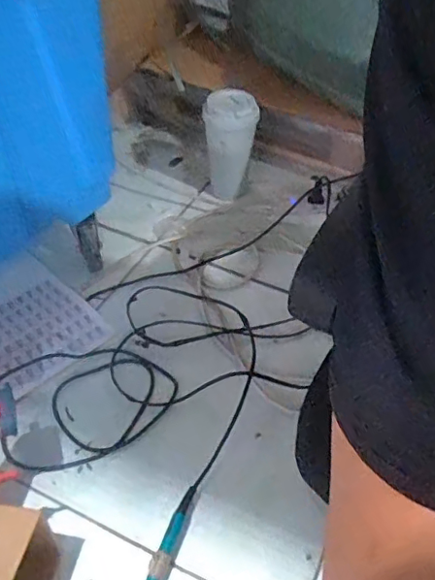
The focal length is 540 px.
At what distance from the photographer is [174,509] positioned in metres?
0.579

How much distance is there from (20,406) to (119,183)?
444 mm

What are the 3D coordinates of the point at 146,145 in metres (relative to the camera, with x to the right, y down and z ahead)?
(-0.133, -0.274, 1.032)

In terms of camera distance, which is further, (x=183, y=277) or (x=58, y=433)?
(x=183, y=277)

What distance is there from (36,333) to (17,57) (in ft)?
1.125

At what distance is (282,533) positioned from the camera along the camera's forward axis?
0.565 meters

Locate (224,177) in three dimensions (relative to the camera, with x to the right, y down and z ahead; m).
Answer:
(0.013, -0.187, 0.904)

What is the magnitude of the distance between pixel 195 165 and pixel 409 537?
0.889 meters

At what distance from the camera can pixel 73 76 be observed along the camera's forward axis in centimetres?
77.2

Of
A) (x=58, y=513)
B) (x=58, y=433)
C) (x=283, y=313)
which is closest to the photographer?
(x=58, y=513)

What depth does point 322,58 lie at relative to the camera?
0.840 metres

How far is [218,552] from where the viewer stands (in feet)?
1.853

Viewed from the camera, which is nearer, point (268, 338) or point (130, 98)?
point (268, 338)

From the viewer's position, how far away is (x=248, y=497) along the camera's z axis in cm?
59.3

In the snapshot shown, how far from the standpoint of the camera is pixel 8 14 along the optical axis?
58.1 centimetres

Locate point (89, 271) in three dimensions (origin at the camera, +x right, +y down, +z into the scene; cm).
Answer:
(-18.5, -2.8, 80.7)

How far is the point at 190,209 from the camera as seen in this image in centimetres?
92.1

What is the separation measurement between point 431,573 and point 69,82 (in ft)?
2.538

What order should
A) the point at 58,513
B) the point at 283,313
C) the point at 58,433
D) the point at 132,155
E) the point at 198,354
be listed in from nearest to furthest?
1. the point at 58,513
2. the point at 58,433
3. the point at 198,354
4. the point at 283,313
5. the point at 132,155

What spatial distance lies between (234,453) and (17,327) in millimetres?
336

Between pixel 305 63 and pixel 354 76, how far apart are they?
0.267 ft

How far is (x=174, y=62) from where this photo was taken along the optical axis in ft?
3.503

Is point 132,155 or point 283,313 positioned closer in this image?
point 283,313
